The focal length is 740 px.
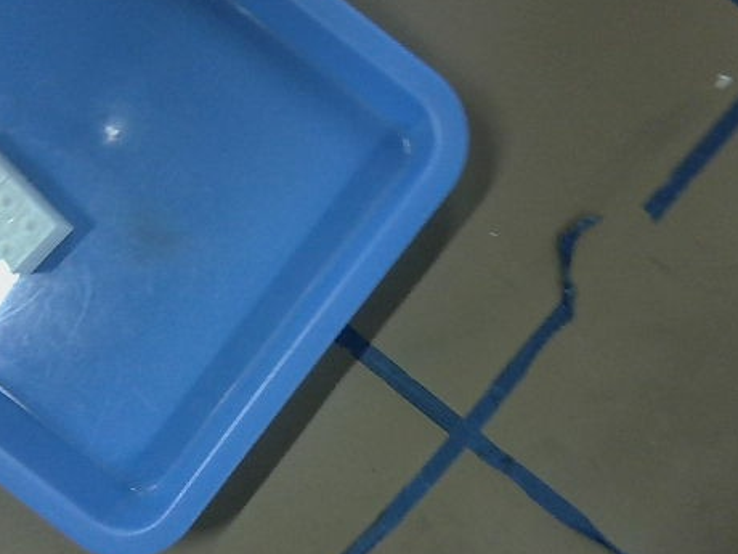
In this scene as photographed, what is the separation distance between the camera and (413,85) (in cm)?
32.7

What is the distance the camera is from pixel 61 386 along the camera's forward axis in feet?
1.193

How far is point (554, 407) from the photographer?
356mm

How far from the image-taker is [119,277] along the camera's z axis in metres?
0.363

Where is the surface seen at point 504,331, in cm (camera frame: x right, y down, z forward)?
(6.5, 2.6, 35.6)

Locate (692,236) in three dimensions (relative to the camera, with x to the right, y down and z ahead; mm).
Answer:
(152, -19, 354)

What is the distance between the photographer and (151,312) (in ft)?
1.188

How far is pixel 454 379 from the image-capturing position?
14.07 inches

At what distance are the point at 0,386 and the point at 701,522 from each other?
35.0 centimetres

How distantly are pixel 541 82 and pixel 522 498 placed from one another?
7.84 inches

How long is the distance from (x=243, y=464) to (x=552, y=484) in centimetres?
15.1

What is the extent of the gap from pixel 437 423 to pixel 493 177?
121mm

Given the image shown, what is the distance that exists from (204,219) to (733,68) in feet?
0.853

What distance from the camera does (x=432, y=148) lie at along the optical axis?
0.327 metres

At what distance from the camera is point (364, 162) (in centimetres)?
35.8

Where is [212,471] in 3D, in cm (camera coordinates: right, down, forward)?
(-7.0, 8.7, 32.9)

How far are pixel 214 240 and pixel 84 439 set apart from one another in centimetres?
11.9

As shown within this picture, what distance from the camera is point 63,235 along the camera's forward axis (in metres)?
0.359
